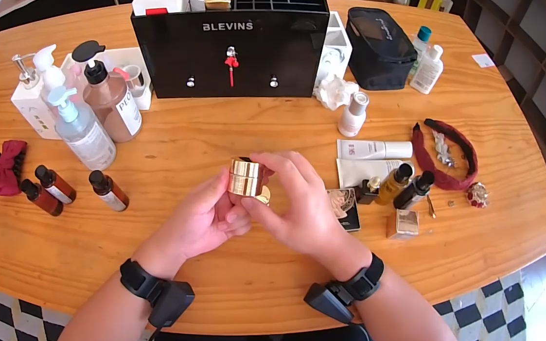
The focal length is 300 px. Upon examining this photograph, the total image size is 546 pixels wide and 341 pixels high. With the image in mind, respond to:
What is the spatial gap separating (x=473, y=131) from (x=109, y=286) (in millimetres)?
735

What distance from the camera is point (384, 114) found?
1.837ft

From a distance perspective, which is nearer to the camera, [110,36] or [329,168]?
[329,168]

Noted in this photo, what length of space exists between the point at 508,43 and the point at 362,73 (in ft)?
7.24

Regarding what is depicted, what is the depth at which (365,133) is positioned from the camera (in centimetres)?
53.4

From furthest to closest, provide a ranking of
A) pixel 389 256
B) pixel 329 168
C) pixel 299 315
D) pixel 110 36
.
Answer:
1. pixel 110 36
2. pixel 329 168
3. pixel 389 256
4. pixel 299 315

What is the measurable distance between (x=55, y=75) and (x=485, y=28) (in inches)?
110.98

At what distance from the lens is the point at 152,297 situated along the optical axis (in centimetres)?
33.1

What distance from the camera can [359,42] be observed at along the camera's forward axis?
54.1cm

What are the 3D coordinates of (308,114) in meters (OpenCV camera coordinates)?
(0.067, -0.103, 0.545)

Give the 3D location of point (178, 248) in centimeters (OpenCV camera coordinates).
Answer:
(-11.1, 9.7, 33.8)

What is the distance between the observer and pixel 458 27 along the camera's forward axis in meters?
0.76

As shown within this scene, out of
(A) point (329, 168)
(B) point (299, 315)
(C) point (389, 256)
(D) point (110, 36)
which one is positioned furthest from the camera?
(D) point (110, 36)

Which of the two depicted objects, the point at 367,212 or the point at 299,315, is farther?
the point at 367,212

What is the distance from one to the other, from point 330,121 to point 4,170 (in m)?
0.63

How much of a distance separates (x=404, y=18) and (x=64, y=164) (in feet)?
3.04

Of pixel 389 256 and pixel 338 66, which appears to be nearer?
pixel 389 256

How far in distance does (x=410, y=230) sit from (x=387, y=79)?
0.32 metres

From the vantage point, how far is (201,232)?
34.5cm

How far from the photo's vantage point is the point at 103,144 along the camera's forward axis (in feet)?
1.39

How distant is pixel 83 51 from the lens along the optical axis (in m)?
0.33

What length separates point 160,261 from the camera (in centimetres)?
33.7

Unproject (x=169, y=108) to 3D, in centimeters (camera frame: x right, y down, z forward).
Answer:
(-19.6, -11.4, 53.2)
